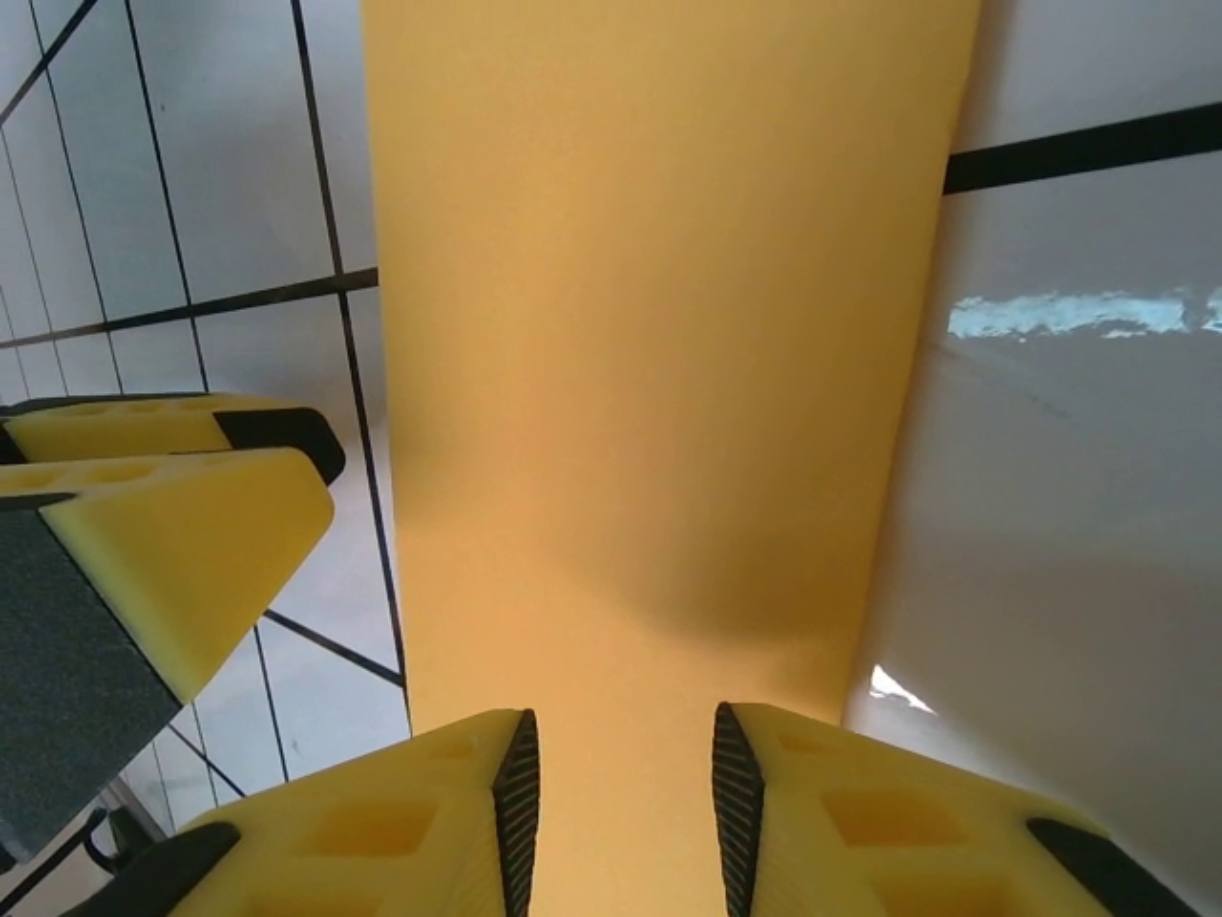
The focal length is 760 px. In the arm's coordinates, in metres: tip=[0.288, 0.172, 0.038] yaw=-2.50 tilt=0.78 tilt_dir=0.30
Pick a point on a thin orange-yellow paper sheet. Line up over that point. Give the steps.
Thin orange-yellow paper sheet: at (659, 209)
Going straight down, the gripper lands at: (747, 668)
Offset right in the image: about -0.015 m
Offset up in the image: about 0.066 m
Image right, in the arm's axes = (cos(yaw), sin(yaw)) = (cos(-2.50), sin(-2.50)) = (-0.801, -0.598)
Image up, in the arm's axes = (-sin(yaw), cos(yaw)) = (0.598, -0.801)
Move = offset right * image right + offset up * image up = -0.015 * (-0.801, -0.598) + 0.066 * (0.598, -0.801) = (0.051, -0.044) m
New position = tip + move = (0.288, 0.172) + (0.051, -0.044) = (0.339, 0.128) m
Length of the move = sqrt(0.051^2 + (-0.044)^2) = 0.067 m
Already lined up (within 0.02 m)? 0.067 >= 0.02, so no
